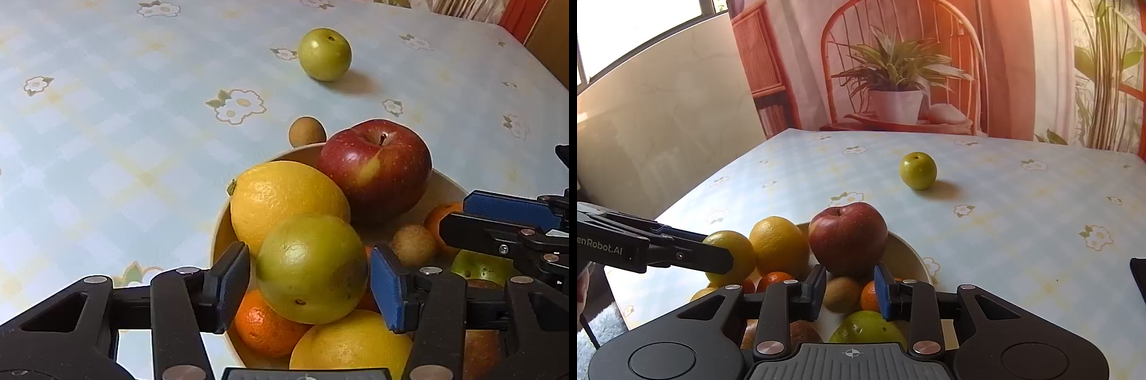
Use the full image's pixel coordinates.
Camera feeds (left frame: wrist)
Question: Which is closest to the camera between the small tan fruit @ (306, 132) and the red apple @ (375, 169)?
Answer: The red apple is closer.

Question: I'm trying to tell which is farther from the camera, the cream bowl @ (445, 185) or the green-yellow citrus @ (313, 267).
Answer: My answer is the cream bowl.

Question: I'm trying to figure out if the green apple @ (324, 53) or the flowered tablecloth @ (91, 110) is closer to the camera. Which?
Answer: The flowered tablecloth is nearer the lens.

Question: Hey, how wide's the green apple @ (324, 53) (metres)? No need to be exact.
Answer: Looks like 0.05 m.

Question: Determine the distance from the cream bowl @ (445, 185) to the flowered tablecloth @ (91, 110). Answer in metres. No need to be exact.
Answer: Looks like 0.26 m.

